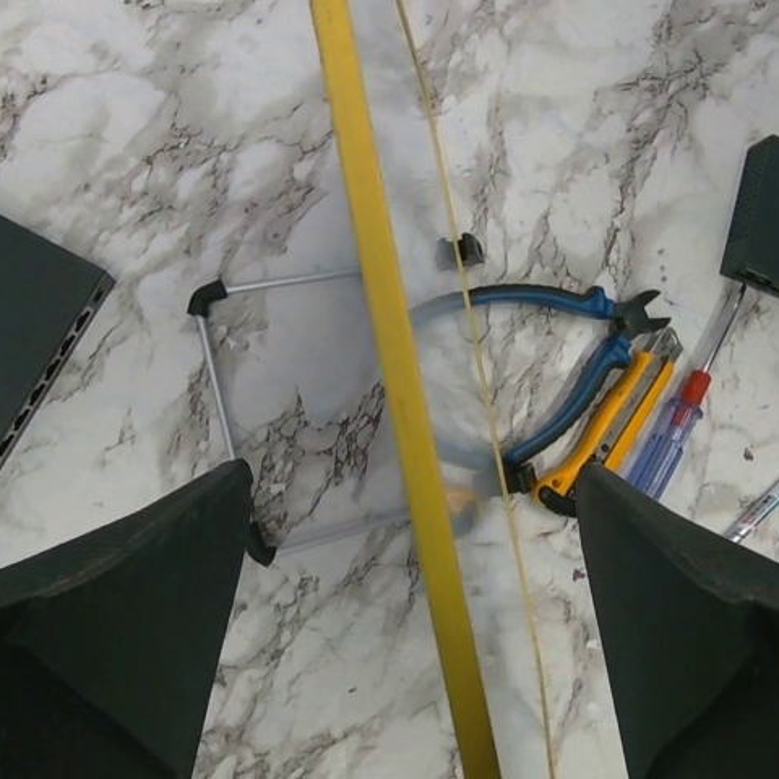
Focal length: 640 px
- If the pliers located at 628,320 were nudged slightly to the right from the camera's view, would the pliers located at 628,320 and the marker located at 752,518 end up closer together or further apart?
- Closer together.
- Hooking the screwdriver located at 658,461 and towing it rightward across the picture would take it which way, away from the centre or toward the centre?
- Away from the centre.
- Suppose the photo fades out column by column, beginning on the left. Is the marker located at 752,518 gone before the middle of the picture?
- No.
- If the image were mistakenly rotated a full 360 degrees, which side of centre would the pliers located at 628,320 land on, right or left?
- Right.
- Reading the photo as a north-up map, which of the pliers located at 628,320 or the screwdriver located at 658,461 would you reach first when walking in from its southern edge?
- The screwdriver.
